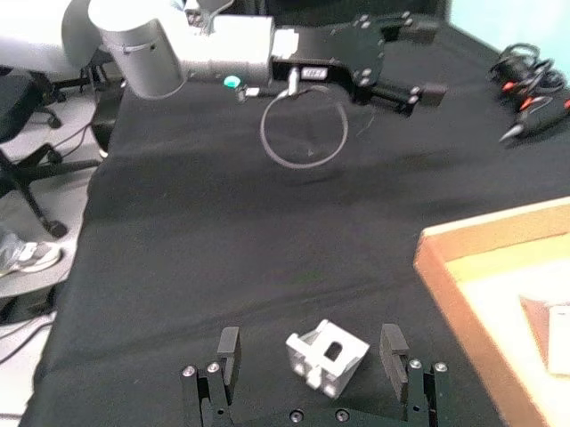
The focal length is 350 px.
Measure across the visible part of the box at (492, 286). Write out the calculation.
True size: about 12.4 cm
Edges: (492, 213), (492, 398)
Size in pixels = 398 - 213 = 185 px
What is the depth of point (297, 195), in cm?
34.6
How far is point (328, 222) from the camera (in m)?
0.317
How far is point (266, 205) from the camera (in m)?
0.338
